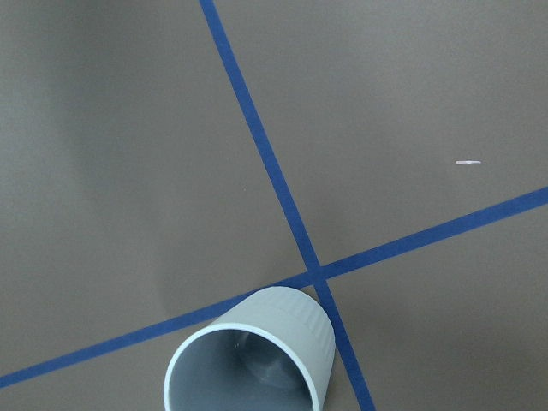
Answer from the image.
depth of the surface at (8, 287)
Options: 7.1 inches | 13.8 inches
13.8 inches

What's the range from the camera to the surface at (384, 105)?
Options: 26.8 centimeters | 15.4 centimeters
26.8 centimeters

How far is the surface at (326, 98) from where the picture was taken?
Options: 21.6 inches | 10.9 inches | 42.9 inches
10.9 inches

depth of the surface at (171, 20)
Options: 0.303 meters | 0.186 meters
0.303 meters

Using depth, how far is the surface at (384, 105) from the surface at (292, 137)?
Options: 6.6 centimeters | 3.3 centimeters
6.6 centimeters

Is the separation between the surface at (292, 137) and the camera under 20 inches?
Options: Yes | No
Yes

